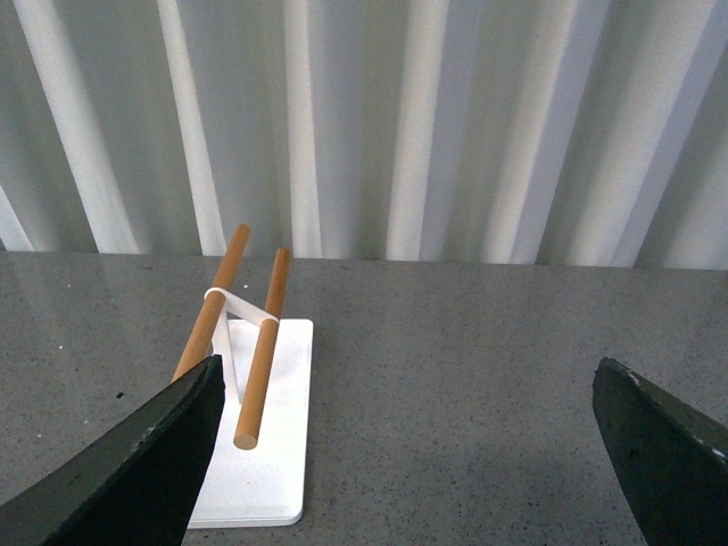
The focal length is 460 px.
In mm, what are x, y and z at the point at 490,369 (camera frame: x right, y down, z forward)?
(140, 98, 501)

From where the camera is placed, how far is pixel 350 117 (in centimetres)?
58.8

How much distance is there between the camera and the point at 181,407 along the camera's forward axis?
80mm

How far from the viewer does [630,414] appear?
0.286 feet

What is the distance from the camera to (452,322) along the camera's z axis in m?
0.570

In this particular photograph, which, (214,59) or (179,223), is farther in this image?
(179,223)

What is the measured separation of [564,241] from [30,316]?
755mm

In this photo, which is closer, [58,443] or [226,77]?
[58,443]

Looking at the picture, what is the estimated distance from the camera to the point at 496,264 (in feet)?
2.305

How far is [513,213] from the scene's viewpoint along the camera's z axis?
661 mm

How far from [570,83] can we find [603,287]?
0.289 m

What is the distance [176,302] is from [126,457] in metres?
0.555

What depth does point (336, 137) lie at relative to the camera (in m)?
0.591

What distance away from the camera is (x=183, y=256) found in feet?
2.236

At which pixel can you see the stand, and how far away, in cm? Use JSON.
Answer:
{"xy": [267, 455], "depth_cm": 38.9}

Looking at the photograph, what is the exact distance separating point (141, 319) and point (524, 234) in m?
0.542

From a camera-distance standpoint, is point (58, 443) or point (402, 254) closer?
point (58, 443)

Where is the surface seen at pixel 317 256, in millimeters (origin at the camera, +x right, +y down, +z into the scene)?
(-69, -36, 690)
